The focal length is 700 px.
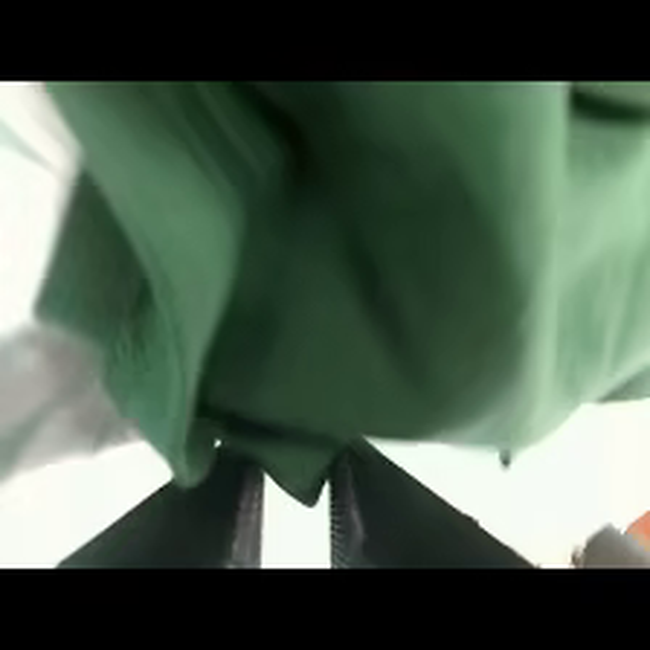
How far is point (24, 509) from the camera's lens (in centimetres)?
13.6

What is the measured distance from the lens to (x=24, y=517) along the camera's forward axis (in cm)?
13.7
